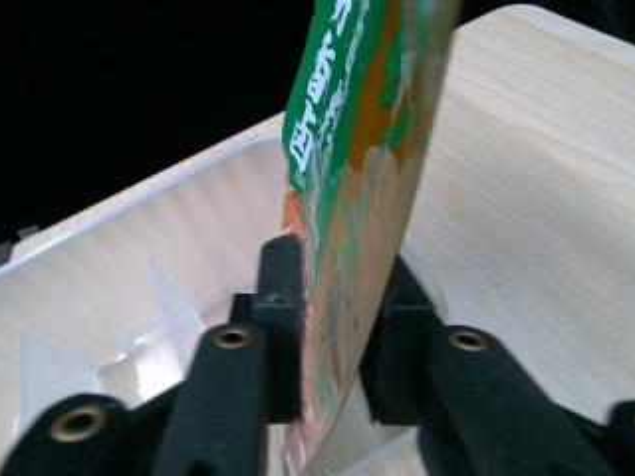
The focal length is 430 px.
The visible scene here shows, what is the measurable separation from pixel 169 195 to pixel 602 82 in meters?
0.307

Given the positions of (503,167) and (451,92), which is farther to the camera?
(451,92)

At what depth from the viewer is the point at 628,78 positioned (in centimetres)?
31.7

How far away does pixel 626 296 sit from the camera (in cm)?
22.4

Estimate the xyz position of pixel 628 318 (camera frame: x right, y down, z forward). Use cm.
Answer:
(14.7, 3.8, 21.7)

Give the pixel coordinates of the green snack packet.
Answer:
[358,179]

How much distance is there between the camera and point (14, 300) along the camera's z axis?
0.203 metres

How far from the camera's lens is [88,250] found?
20.7 cm

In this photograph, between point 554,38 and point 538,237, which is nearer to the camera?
point 538,237

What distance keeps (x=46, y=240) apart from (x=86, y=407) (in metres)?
0.344

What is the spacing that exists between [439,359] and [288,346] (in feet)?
0.085

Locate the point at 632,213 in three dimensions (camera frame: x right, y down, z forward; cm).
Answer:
(17.2, -1.4, 25.1)

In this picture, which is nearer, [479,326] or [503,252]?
[479,326]

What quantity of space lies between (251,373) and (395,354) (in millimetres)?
29

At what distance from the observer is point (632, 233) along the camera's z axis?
24.4cm

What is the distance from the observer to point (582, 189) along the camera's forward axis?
0.877ft

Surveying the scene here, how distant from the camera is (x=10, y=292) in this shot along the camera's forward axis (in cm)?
20.0

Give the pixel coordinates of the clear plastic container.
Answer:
(60, 268)

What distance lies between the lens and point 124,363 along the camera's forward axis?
0.834ft

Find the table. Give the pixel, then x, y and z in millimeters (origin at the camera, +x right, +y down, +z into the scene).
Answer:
[576, 199], at (150, -23, 264)
